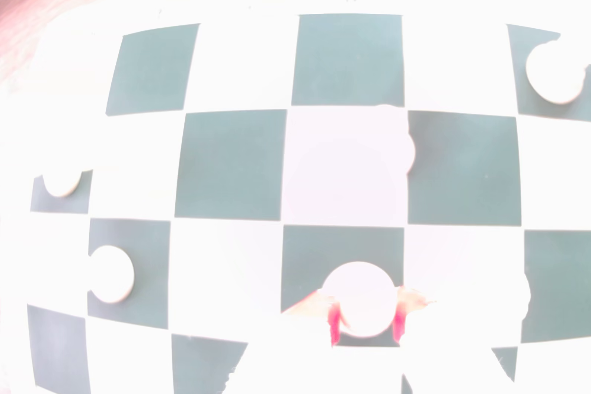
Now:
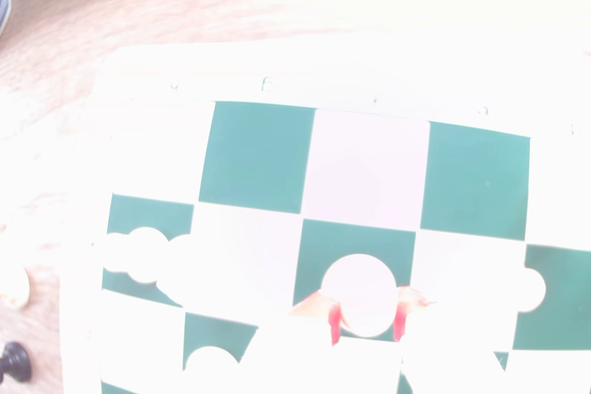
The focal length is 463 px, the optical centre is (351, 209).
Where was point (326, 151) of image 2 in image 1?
[207, 54]
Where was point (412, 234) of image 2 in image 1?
[285, 111]
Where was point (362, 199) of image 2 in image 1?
[237, 87]
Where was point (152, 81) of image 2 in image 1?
[79, 34]
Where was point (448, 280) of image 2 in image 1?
[324, 151]
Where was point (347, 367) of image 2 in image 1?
[229, 252]
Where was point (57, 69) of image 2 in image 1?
[12, 45]
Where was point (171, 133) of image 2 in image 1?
[89, 68]
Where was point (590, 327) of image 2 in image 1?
[506, 199]
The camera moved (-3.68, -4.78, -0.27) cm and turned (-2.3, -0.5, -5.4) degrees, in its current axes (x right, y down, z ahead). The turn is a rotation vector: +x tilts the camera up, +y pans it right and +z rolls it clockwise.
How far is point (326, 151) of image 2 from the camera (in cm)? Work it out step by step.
In image 1: (207, 54)
Lens distortion: too large to triangulate
Depth by eye ~ 15.2 cm
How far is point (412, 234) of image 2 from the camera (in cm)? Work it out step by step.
In image 1: (285, 111)
Lens distortion: small
With the camera's turn undone = (285, 111) rotated by (2.3, 0.5, 5.4) degrees = (299, 86)
Parallax in y = 86 - 234 = -148 px
Pixels from centre = 86 - 209 = -123 px
Depth = (focal length * move down - pixels from centre * move ahead) / parallax = (463 * (-4.78) - (-123) * (-0.27)) / (-148) = (-2213.14 - 33.21) / (-148) = -2246.35 / (-148) = 15.2 cm
